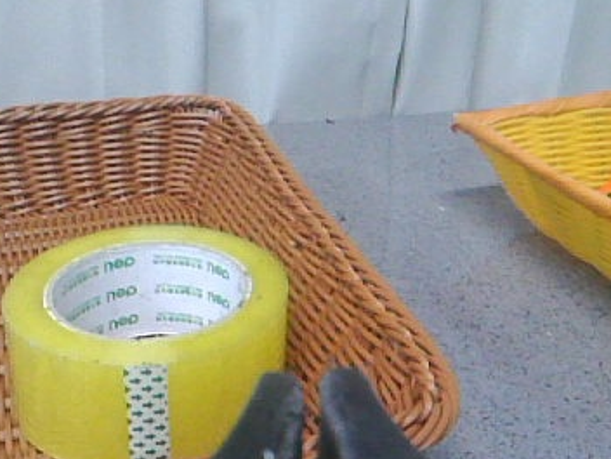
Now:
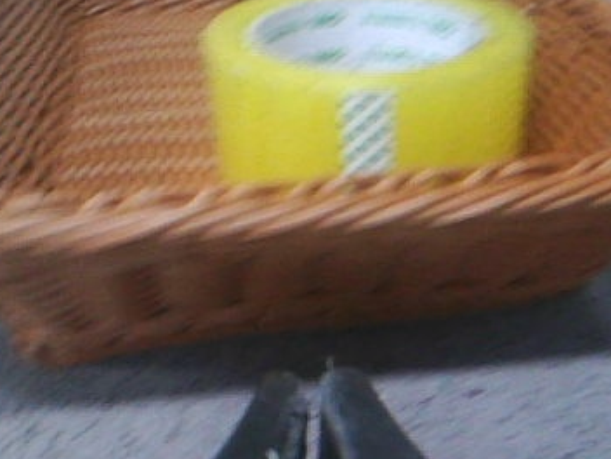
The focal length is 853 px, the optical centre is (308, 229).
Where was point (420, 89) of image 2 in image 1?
[191, 359]
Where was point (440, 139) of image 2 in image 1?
[211, 397]
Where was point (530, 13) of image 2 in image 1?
[296, 247]
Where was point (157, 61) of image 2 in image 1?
out of view
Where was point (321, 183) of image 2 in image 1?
out of view
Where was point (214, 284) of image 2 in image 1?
out of view
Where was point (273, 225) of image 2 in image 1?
out of view
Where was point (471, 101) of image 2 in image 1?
[235, 363]
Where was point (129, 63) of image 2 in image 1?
out of view
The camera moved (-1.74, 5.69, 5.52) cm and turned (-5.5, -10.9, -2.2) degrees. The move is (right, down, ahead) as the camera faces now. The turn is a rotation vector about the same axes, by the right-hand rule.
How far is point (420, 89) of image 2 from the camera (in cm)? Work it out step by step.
Same point in image 1: (191, 359)
Lens distortion: small
With the camera's turn undone = (191, 359) rotated by (5.5, 10.9, 2.2) degrees = (351, 274)
Parallax in y = 274 - 89 = 185 px
Pixels from centre = 274 - 229 = 45 px
Depth = (focal length · move down - pixels from centre · move ahead) / parallax = (853 · 5.69 - 45 · 5.52) / 185 = (4853.57 - 248.4) / 185 = 4605.17 / 185 = 24.9 cm
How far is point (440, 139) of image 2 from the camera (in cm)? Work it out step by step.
Same point in image 1: (211, 397)
Lens distortion: small
With the camera's turn undone = (211, 397) rotated by (5.5, 10.9, 2.2) degrees = (369, 312)
Parallax in y = 312 - 139 = 173 px
Pixels from centre = 312 - 229 = 83 px
Depth = (focal length · move down - pixels from centre · move ahead) / parallax = (853 · 5.69 - 83 · 5.52) / 173 = (4853.57 - 458.16) / 173 = 4395.41 / 173 = 25.4 cm
